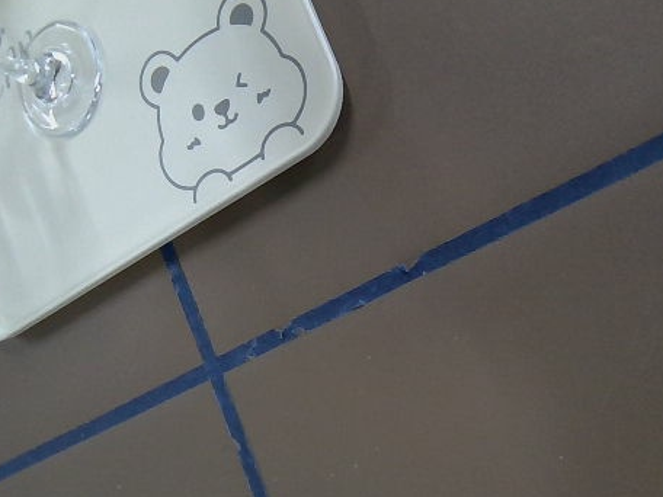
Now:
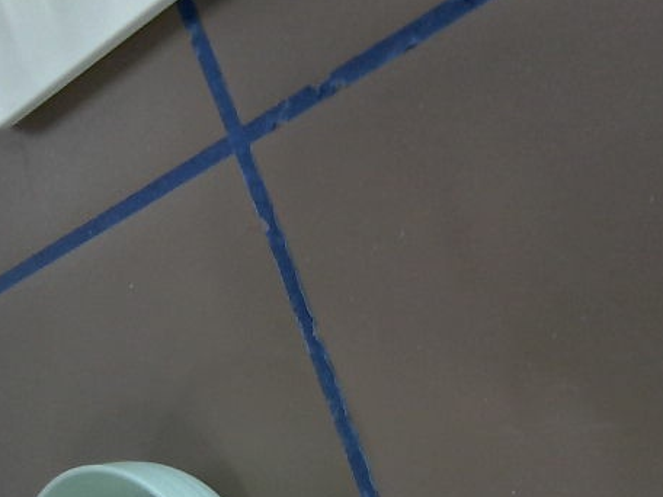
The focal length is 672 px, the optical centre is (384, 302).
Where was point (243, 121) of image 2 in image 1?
[217, 353]
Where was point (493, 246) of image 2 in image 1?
[433, 483]
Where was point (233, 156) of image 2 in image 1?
[208, 382]
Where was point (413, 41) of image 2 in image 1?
[360, 302]
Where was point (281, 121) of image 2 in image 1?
[250, 356]
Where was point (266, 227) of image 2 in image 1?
[238, 447]
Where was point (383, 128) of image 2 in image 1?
[337, 372]
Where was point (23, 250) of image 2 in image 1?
[22, 445]
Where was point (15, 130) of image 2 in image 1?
[15, 338]
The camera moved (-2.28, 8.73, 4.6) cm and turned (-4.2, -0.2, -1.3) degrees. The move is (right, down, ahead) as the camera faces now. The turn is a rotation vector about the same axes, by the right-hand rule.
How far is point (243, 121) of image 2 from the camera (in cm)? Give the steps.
Match in image 1: (217, 353)
Lens distortion: small
With the camera's turn undone = (217, 353) rotated by (4.2, 0.2, 1.3) degrees = (219, 300)
Shift in y = 300 − 121 = 179 px
Pixels from centre = 300 − 302 = -2 px
Depth = (focal length × move down − pixels from centre × move ahead) ÷ shift = (672 × 8.73 − (-2) × 4.6) ÷ 179 = (5866.56 − (-9.2)) ÷ 179 = 5875.76 ÷ 179 = 32.8 cm
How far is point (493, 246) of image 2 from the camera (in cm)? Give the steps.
Match in image 1: (433, 483)
Lens distortion: small
With the camera's turn undone = (433, 483) rotated by (4.2, 0.2, 1.3) degrees = (431, 432)
Shift in y = 432 − 246 = 186 px
Pixels from centre = 432 − 302 = 130 px
Depth = (focal length × move down − pixels from centre × move ahead) ÷ shift = (672 × 8.73 − 130 × 4.6) ÷ 186 = (5866.56 − 598) ÷ 186 = 5268.56 ÷ 186 = 28.3 cm
